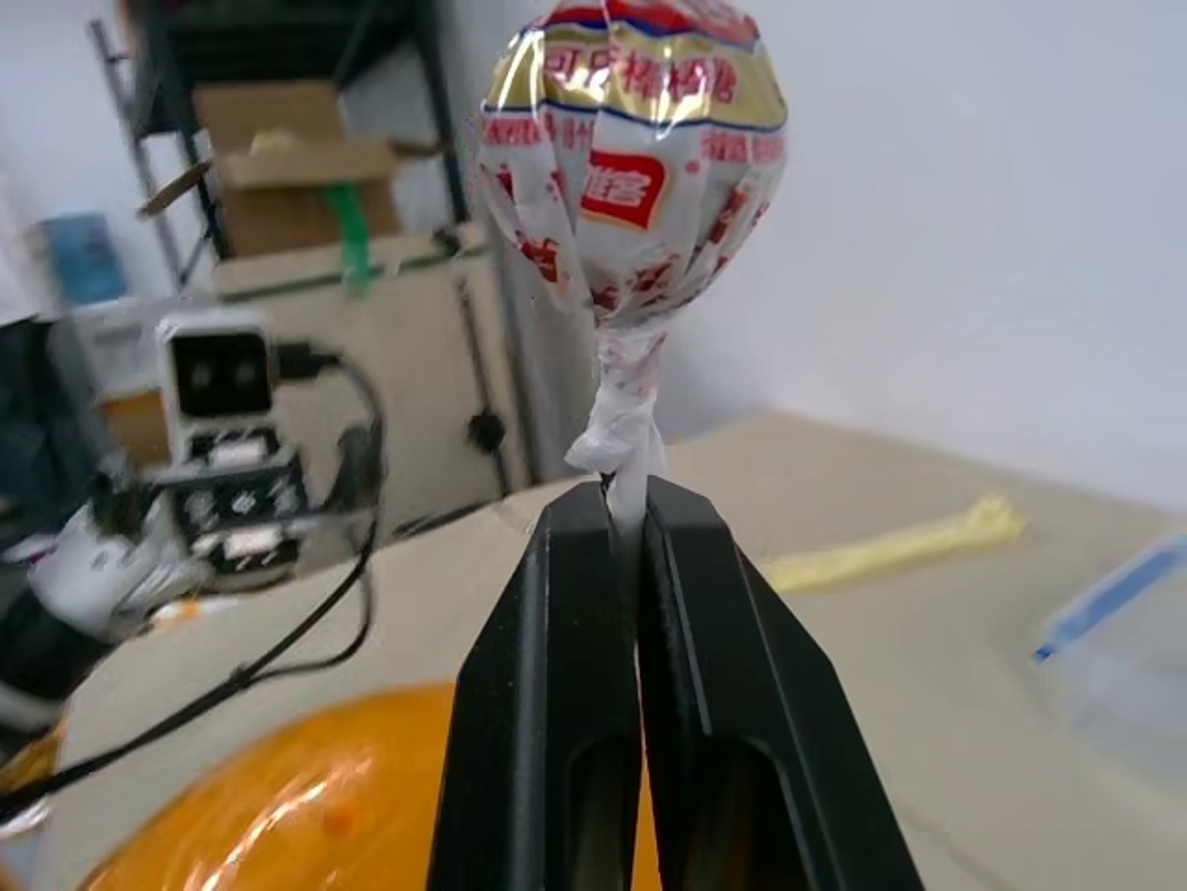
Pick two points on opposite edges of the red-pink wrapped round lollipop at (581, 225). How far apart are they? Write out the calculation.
Physical size ≈ 3.2 cm
Endpoints: (473, 182), (714, 279)
Size in the image = √((714 - 473)² + (279 - 182)²) = 260 px
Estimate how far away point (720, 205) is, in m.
0.082
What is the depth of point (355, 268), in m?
0.925
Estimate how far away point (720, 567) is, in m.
0.073
